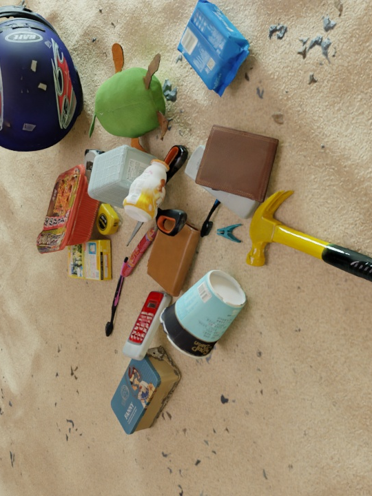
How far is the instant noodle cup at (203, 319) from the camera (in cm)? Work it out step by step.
Opposite edges: (229, 274), (175, 347)
True size ~ 14.9 cm
Size in pixels = sqrt((229 - 175)**2 + (347 - 274)**2) = 91 px
Focal length ~ 630 px
Distance = focal length * true size / size in pixels = 630 * 14.9 / 91 = 103.2 cm
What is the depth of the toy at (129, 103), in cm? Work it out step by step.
Opposite edges: (159, 53), (135, 147)
True size ~ 18.2 cm
Size in pixels = sqrt((159 - 135)**2 + (147 - 53)**2) = 97 px
Distance = focal length * true size / size in pixels = 630 * 18.2 / 97 = 118.2 cm
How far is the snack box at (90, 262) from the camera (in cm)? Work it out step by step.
Opposite edges: (68, 259), (111, 259)
True size ~ 9.5 cm
Size in pixels = 111 - 68 = 43 px
Distance = focal length * true size / size in pixels = 630 * 9.5 / 43 = 139.2 cm
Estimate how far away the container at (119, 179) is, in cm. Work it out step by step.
Opposite edges: (132, 147), (96, 200)
True size ~ 12.1 cm
Size in pixels = sqrt((132 - 96)**2 + (200 - 147)**2) = 64 px
Distance = focal length * true size / size in pixels = 630 * 12.1 / 64 = 119.1 cm
